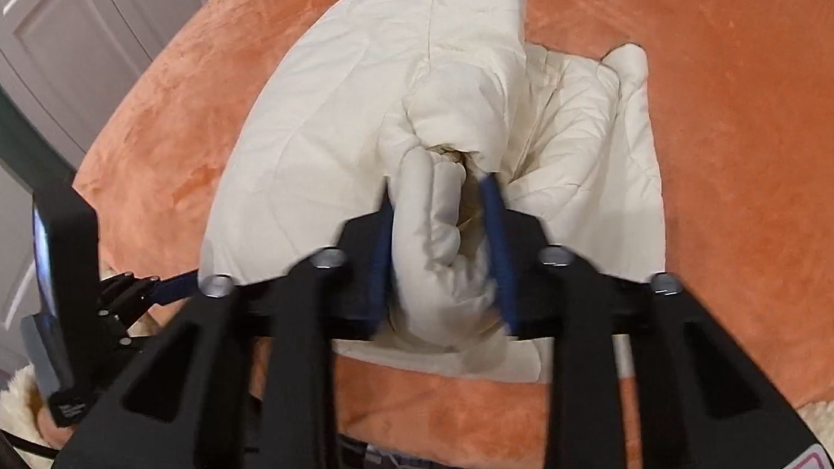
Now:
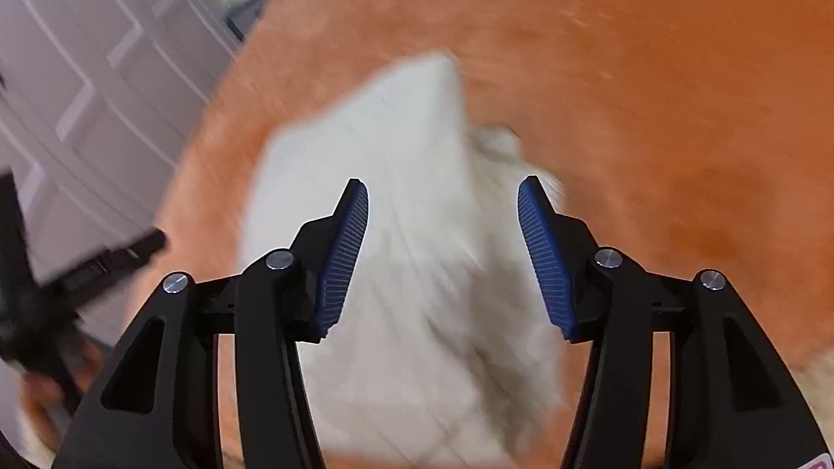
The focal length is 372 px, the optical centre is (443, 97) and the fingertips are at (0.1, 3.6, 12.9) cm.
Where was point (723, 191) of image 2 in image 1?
[801, 224]
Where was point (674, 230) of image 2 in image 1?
[763, 241]
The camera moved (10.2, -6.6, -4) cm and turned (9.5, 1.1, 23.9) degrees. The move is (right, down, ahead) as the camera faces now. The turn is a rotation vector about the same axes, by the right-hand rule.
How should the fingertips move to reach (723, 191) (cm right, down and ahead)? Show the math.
In image 1: (801, 224)
Lens distortion: too large to triangulate
Depth ≈ 21.3 cm
Right of the camera ≈ 21.1 cm
Down from the camera ≈ 7.1 cm
Offset = (right, down, depth) - fingertips = (21.1, 7.1, 21.3) - (0.1, 3.6, 12.9) = (21.0, 3.5, 8.4) cm
Between the fingers? no
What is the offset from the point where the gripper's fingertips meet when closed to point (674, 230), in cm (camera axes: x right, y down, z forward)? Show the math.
In image 1: (763, 241)
Lens distortion: too large to triangulate
Depth ≈ 21.6 cm
Right of the camera ≈ 16.6 cm
Down from the camera ≈ 9.6 cm
Offset = (right, down, depth) - fingertips = (16.6, 9.6, 21.6) - (0.1, 3.6, 12.9) = (16.5, 6.0, 8.7) cm
Between the fingers? no
